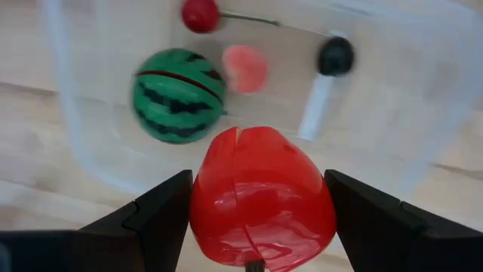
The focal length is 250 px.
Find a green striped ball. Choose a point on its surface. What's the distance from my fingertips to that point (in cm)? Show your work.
Where the fingertips would meet: pixel (264, 180), depth ≈ 10.9 cm
Green striped ball: pixel (179, 95), depth ≈ 13.6 cm
Ahead = object depth - fingertip depth = 13.6 - 10.9 = 2.7 cm
Right of the fingertips ≈ -4.5 cm
Down from the fingertips ≈ -4.2 cm
Total distance = sqrt(ahead^2 + right^2 + down^2) = sqrt(2.7^2 + (-4.5)^2 + (-4.2)^2) = 6.7 cm
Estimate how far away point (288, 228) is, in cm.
8.0
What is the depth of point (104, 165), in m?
0.255
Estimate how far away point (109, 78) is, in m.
0.205
